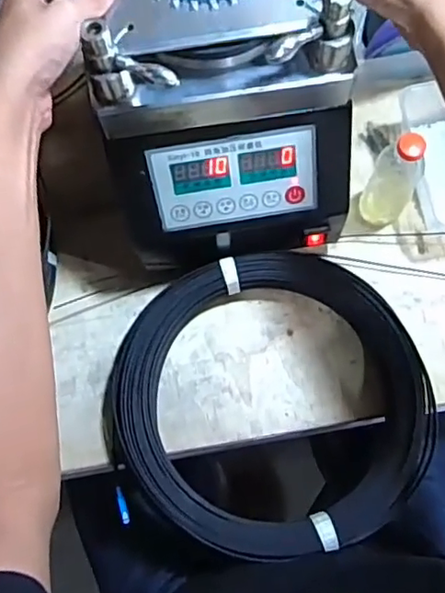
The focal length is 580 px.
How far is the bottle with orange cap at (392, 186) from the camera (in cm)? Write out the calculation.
Endpoints: (416, 132), (373, 226)
Actual size ≈ 11.0 cm
Size in pixels = √((416 - 373)² + (226 - 132)²) = 103 px
Depth = focal length · actual size / size in pixels = 580 · 11.0 / 103 = 61.9 cm
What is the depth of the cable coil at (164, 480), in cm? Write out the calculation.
Endpoints: (102, 408), (436, 408)
Actual size ≈ 35.1 cm
Size in pixels = 436 - 102 = 334 px
Depth = focal length · actual size / size in pixels = 580 · 35.1 / 334 = 61.0 cm
